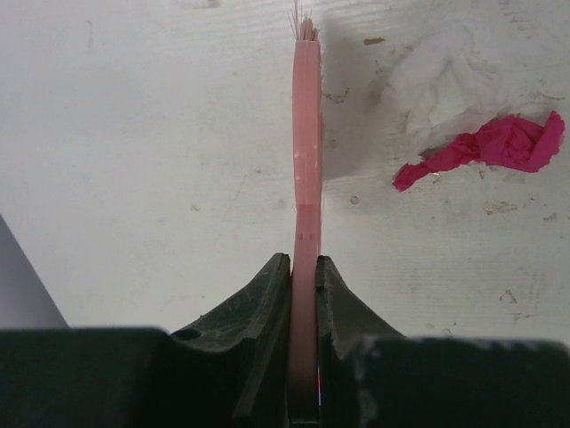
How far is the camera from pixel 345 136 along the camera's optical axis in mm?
267

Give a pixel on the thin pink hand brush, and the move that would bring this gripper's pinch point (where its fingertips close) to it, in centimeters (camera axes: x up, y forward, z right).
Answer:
(306, 143), offset (4.6, -0.2, 0.1)

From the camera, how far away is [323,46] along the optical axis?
24.5 cm

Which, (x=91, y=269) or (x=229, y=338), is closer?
(x=229, y=338)

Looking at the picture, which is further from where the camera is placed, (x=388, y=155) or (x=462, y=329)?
(x=462, y=329)

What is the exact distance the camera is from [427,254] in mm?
289

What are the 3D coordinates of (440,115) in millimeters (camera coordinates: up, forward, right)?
(64, 241, 101)

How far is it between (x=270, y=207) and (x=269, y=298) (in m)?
0.22

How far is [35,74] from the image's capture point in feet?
1.06

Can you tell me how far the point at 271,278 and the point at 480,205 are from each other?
20.4cm

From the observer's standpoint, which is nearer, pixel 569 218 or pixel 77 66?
pixel 569 218

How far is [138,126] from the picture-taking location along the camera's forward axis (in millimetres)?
316

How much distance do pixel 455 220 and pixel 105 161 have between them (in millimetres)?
290

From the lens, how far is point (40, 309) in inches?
19.24

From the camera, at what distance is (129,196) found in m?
0.35

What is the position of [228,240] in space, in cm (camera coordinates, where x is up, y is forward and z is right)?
(-2.3, 34.1, -4.8)

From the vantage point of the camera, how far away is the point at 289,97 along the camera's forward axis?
0.877ft

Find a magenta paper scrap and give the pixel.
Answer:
(494, 147)

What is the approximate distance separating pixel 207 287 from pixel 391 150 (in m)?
0.22
